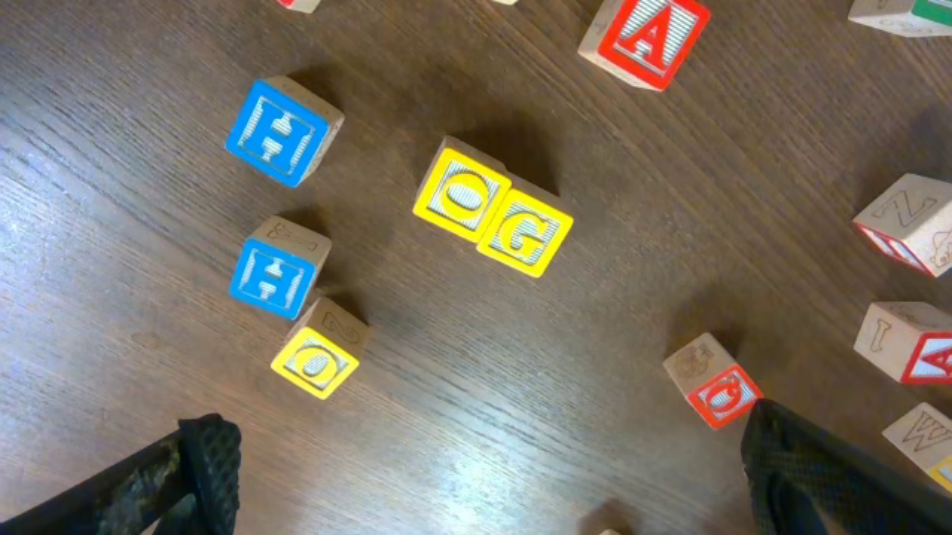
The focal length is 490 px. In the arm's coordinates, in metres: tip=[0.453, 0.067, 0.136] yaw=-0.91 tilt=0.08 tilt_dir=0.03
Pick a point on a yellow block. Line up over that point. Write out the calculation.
Yellow block: pixel (530, 225)
Spot straight below the gripper: (462, 243)
Offset right in the image ≈ 0.028 m
Offset up in the image ≈ 0.008 m
Image right, in the arm's axes = (cos(yaw), sin(yaw)) = (cos(-0.91), sin(-0.91)) = (0.614, -0.790)
Image up, in the arm's axes = (-sin(yaw), cos(yaw)) = (0.790, 0.614)
Move = offset right × image right + offset up × image up = 0.028 × (0.614, -0.790) + 0.008 × (0.790, 0.614) = (0.024, -0.017) m
New position = tip + move = (0.453, 0.067) + (0.024, -0.017) = (0.477, 0.050) m
Distance to move = √(0.024² + (-0.017)²) = 0.029 m
Lined up already (within 0.02 m)? 0.029 ≥ 0.02, so no
